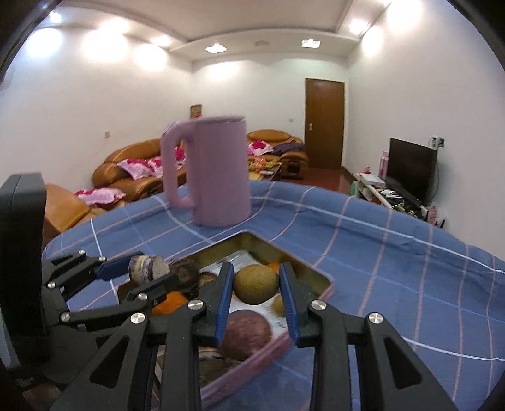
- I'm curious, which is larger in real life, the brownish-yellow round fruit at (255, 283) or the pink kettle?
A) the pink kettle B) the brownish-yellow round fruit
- A)
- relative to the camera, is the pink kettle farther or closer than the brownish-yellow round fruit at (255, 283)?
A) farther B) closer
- A)
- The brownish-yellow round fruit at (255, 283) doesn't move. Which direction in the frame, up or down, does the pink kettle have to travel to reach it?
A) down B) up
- A)
